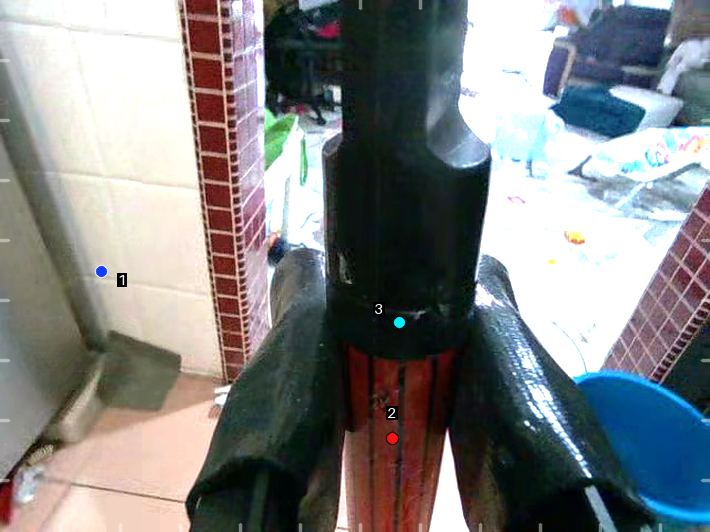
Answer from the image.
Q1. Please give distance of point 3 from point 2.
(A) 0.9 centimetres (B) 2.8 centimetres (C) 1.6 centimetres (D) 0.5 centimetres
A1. B

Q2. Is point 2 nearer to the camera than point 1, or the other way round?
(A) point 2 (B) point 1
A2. A

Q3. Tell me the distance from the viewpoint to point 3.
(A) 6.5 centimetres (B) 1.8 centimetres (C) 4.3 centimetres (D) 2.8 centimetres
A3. A

